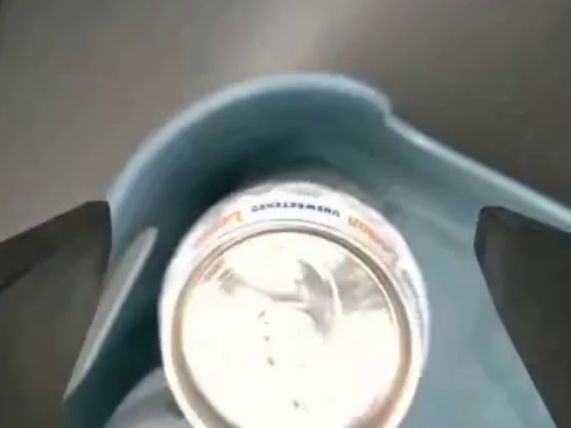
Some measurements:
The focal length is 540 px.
Q: which way in the cam pic up or down so the jaws face the silver can
Reply in plain English.
A: To aim directly at the silver can, the end effector must shift, in its own camera frame, down.
Q: Estimate the distance from the camera to the silver can. Use centimetres. Reply in plain English.
A: The camera is separated from the silver can by 10.3 cm.
